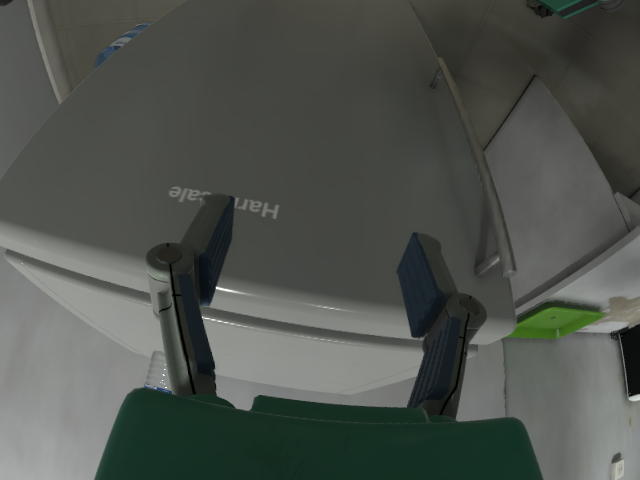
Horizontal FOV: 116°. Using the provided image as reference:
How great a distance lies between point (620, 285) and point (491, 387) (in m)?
0.509

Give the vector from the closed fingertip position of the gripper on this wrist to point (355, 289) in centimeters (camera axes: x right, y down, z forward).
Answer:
(2.4, 3.1, 8.8)

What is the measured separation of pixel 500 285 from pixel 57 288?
1.475 ft

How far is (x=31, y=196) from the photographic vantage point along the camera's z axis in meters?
0.197

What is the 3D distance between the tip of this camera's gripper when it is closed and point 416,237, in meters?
0.040

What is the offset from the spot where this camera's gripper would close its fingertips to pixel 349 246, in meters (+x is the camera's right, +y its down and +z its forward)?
(0.021, 0.002, 0.105)

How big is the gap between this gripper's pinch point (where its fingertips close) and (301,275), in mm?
89

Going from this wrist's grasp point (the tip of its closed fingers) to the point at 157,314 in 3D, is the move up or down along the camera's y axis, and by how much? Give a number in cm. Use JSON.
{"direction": "down", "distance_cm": 2.0}

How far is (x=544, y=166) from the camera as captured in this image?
82.9 cm

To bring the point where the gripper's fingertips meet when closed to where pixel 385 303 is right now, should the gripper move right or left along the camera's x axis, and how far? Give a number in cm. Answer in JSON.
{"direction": "right", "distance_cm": 4.5}

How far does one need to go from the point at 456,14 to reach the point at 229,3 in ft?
2.406

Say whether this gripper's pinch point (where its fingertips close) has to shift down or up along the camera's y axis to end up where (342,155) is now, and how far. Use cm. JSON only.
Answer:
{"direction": "up", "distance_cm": 8.1}

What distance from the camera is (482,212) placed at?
0.283 meters

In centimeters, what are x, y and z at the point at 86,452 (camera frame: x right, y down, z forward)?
(-56.3, 51.2, 48.9)

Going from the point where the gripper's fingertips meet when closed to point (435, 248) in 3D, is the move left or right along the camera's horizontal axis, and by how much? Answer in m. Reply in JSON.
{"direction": "right", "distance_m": 0.047}

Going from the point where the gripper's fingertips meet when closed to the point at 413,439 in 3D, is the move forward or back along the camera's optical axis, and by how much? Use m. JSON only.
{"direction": "back", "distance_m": 0.087}

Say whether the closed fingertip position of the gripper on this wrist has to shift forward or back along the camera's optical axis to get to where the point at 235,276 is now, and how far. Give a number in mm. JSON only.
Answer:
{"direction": "forward", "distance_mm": 76}

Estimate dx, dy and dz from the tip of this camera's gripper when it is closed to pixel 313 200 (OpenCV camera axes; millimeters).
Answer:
(-6, -34, 121)

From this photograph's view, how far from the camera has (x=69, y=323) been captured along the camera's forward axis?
0.642m

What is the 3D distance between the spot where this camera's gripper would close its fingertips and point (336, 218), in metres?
0.119
